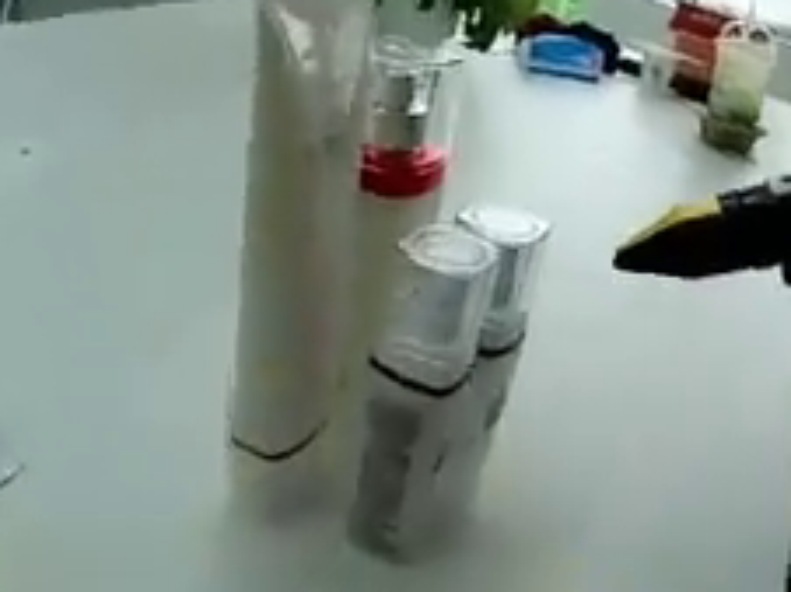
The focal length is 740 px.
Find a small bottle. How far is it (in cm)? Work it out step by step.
Position in the image: (421, 355)
Edge pixels: (369, 380), (458, 398)
Size in the image = sqrt((458 - 369)^2 + (398 - 380)^2) = 91 px
Physical size: about 2.8 cm
Depth = focal length * physical size / size in the image = 740 * 2.8 / 91 = 22.8 cm
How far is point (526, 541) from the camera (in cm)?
27.7
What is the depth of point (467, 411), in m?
0.24
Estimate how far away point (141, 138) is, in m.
0.63
